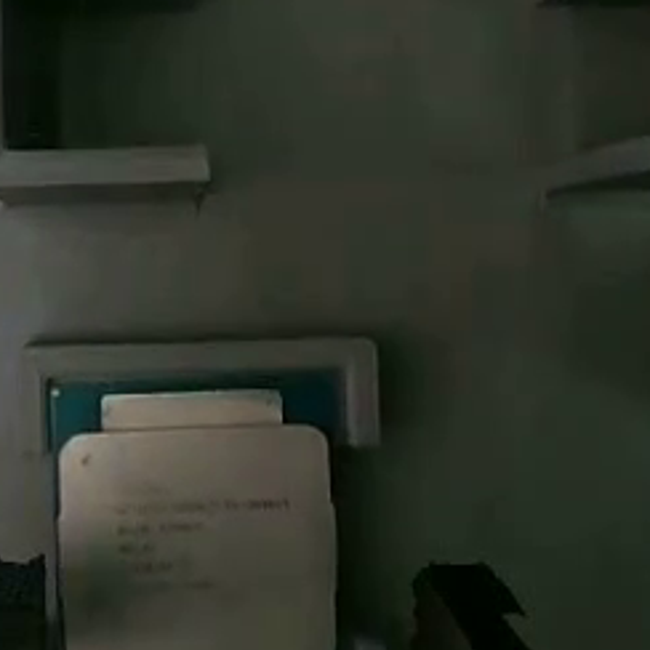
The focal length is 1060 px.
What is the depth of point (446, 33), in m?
0.185
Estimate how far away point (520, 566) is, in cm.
18.1
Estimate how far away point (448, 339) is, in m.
0.182
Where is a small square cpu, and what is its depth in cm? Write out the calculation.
Location: (187, 448)
Opposite edges: (56, 534), (333, 527)
Size in pixels = sqrt((333 - 56)**2 + (534 - 527)**2) = 277 px
Actual size ~ 4.3 cm
Distance = focal length * actual size / size in pixels = 1060 * 4.3 / 277 = 16.5 cm
